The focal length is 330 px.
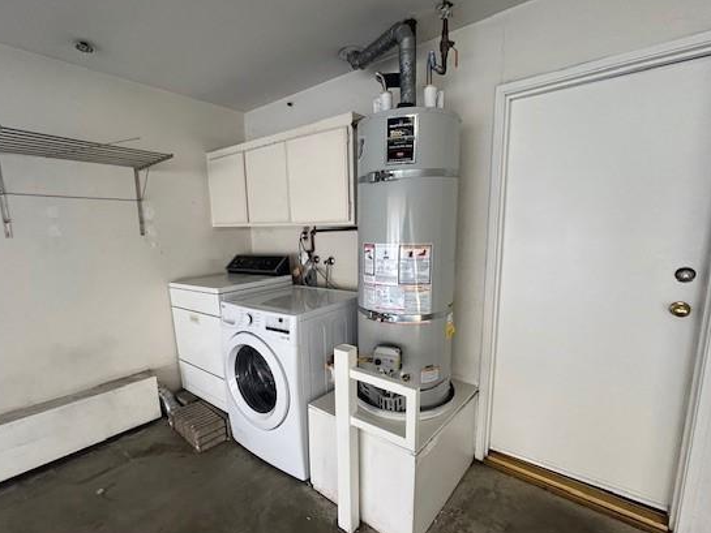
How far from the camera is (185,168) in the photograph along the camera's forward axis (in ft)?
8.37

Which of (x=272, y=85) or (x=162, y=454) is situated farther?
(x=272, y=85)

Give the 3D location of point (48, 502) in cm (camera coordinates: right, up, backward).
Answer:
(-160, -123, -155)

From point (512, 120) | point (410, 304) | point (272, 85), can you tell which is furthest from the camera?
point (272, 85)

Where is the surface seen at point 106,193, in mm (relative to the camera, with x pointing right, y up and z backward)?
(-1697, 490, -2139)

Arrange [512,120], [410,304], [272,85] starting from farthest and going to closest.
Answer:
[272,85] > [512,120] > [410,304]

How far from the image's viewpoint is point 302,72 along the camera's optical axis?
222cm

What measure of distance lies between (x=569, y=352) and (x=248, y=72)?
2.55 m

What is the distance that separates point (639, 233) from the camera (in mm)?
1516

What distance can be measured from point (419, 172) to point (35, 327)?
7.78 ft

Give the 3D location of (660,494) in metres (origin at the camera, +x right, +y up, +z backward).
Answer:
(1.41, -1.06, -1.54)

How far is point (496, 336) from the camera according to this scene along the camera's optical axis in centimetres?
186

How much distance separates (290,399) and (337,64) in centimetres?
205

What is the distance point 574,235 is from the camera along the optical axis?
5.44ft

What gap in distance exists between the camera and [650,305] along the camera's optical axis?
1517 millimetres

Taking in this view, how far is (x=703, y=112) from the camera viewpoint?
4.52 feet

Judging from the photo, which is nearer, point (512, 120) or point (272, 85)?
point (512, 120)

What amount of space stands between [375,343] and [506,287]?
0.84m

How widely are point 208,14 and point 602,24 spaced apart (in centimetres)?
175

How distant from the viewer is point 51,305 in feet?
6.25

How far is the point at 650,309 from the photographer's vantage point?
1.52 metres

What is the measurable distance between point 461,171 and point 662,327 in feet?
3.83

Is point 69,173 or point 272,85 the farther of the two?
point 272,85
